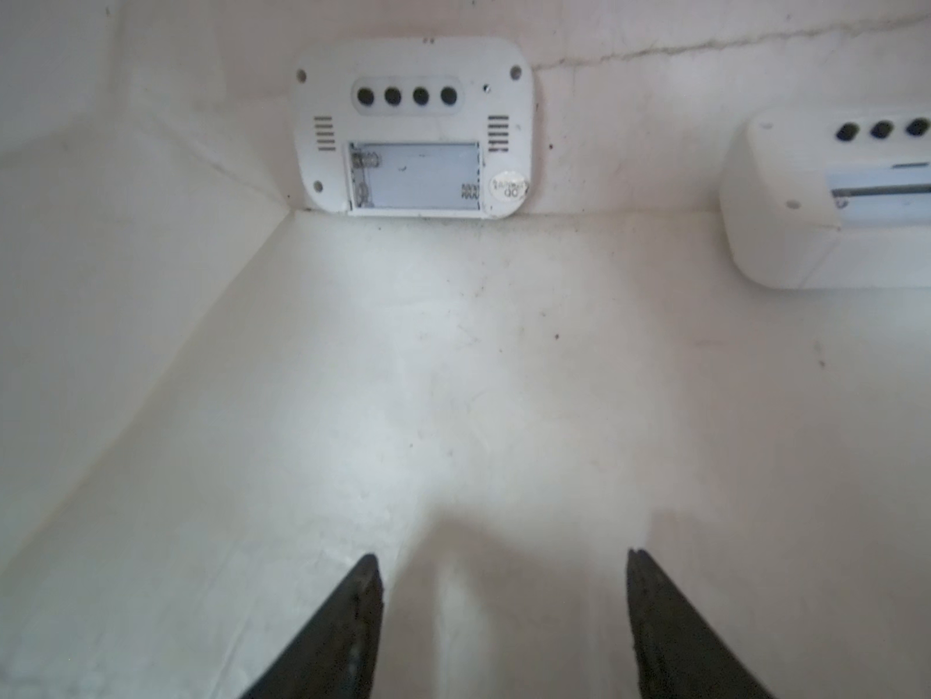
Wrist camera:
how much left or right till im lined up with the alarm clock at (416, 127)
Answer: 3.6 centimetres left
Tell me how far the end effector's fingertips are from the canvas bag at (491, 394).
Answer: 5.6 centimetres
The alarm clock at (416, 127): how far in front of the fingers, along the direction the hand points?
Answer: 11.7 centimetres
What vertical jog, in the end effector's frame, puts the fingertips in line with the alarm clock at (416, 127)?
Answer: 9.3 centimetres up
